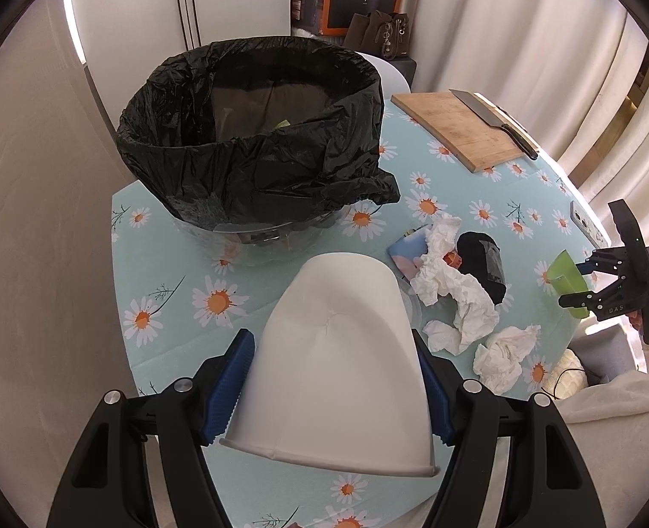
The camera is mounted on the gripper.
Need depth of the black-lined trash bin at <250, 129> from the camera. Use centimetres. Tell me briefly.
It's about 32.8 cm away.
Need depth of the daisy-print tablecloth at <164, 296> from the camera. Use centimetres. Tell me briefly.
It's about 27.3 cm away.
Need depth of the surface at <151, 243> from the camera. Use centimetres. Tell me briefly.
It's about 30.3 cm away.
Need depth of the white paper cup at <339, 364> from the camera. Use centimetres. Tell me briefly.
It's about 8.3 cm away.
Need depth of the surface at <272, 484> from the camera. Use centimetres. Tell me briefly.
It's about 19.0 cm away.
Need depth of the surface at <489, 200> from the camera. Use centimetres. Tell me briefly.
It's about 37.4 cm away.
